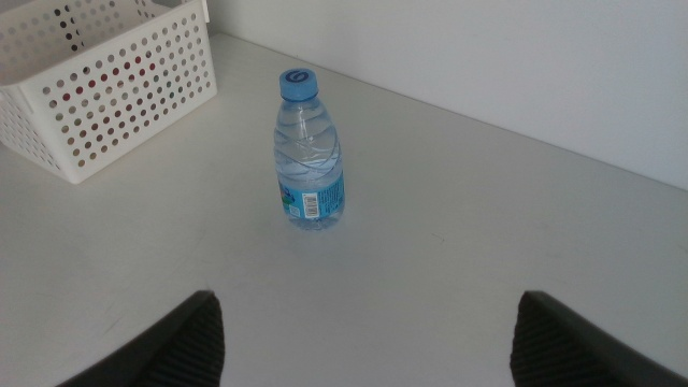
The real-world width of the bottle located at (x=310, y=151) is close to 6.1 centimetres.
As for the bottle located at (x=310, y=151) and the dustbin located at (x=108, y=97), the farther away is the dustbin.
